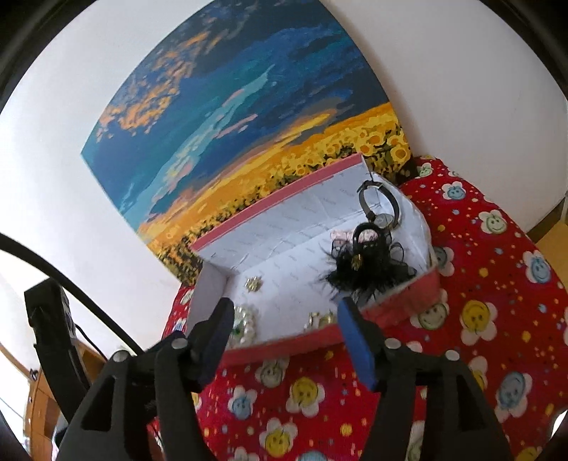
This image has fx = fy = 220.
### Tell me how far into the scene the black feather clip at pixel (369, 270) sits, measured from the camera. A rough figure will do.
Maybe 17 cm.

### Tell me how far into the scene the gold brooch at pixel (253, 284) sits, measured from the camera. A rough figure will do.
Maybe 30 cm.

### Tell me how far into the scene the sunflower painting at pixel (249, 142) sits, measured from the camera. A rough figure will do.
Maybe 27 cm.

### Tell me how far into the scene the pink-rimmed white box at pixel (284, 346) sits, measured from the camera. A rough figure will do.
Maybe 17 cm.

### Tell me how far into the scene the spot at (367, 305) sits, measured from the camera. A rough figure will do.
Maybe 14 cm.

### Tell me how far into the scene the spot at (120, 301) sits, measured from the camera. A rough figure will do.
Maybe 62 cm.

